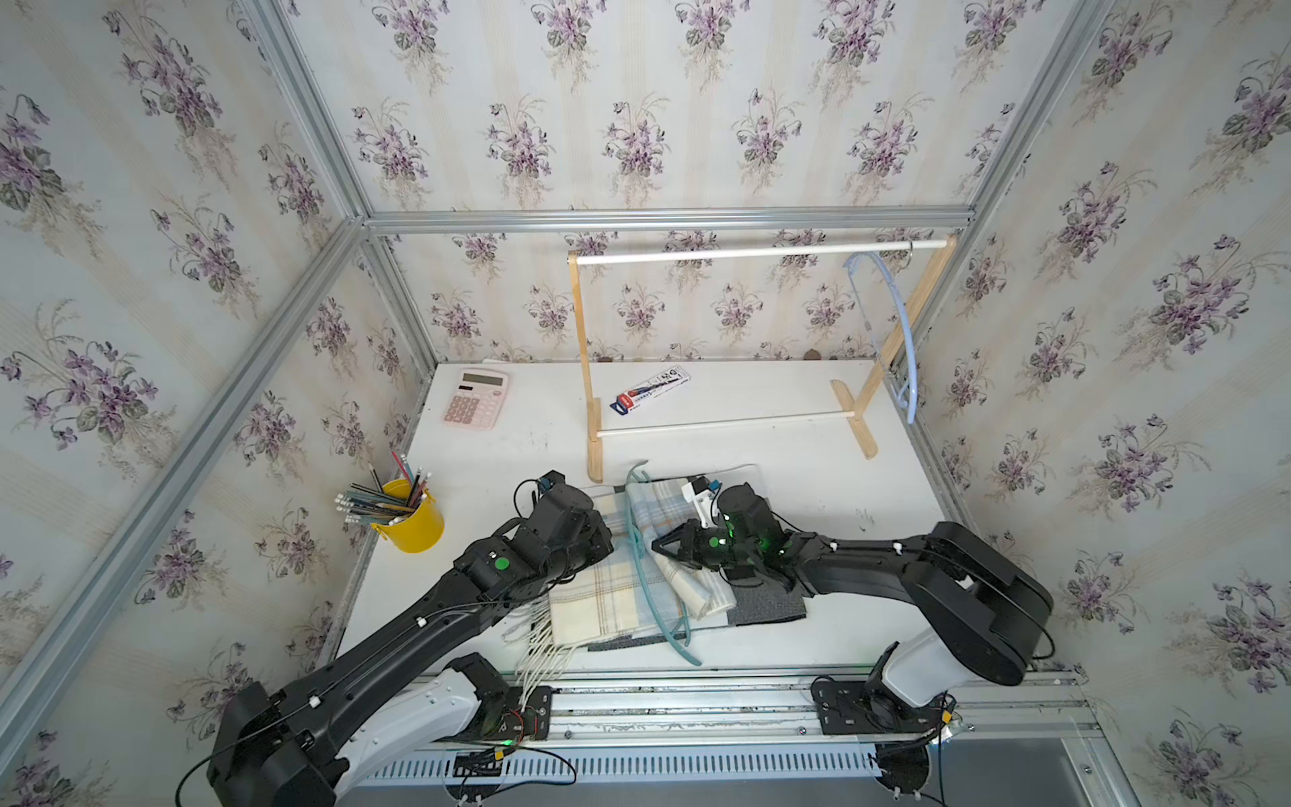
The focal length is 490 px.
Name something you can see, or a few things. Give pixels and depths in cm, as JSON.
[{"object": "yellow pencil cup", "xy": [423, 532], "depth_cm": 88.6}, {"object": "pink calculator", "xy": [475, 399], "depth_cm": 113.1}]
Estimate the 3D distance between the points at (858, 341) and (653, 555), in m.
0.788
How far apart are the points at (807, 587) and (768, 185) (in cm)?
73.4
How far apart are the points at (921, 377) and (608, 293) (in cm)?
77.9
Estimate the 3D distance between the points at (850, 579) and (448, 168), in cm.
95.0
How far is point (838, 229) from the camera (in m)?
1.023
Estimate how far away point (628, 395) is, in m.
1.148
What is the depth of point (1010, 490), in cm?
92.4
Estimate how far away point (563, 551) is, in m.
0.631
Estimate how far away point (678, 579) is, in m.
0.798
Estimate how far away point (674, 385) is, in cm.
118.8
